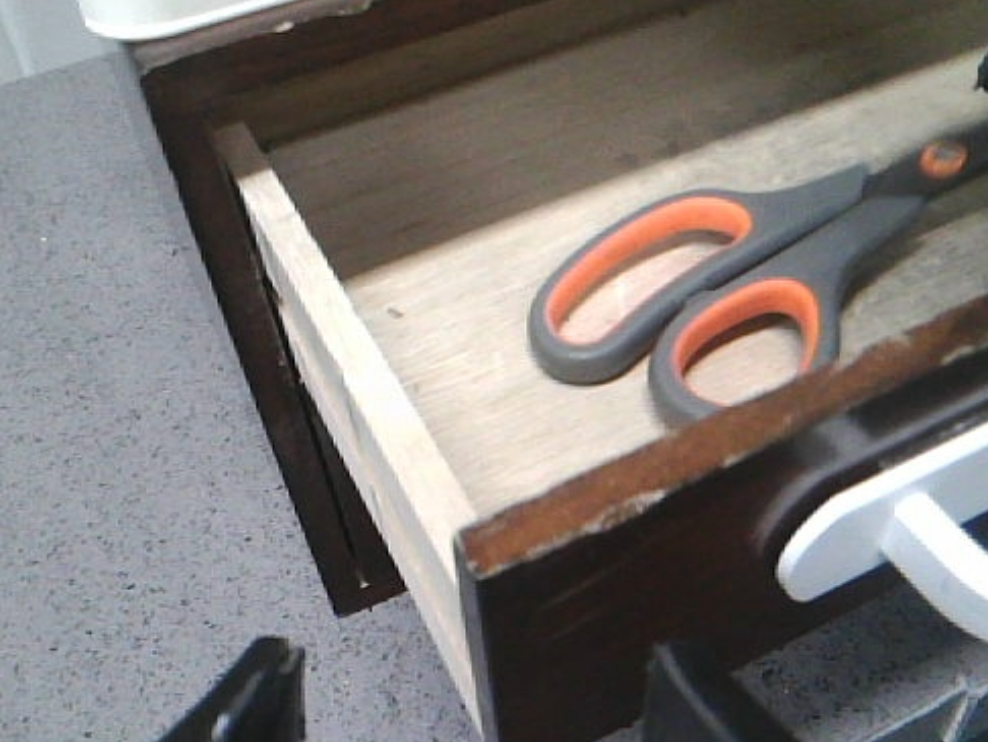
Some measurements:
Answer with one object name: which is closer to the gripper's fingertips, the white handle at x=903, y=515 or the scissors at x=799, y=240? -> The white handle.
Express, in the camera's frame, the shift needed to bring the drawer at x=423, y=175 to the location of the white handle at x=903, y=515: left/right, up/down, forward/back. -> Right by 8.7 cm, down by 9.2 cm, back by 13.8 cm.
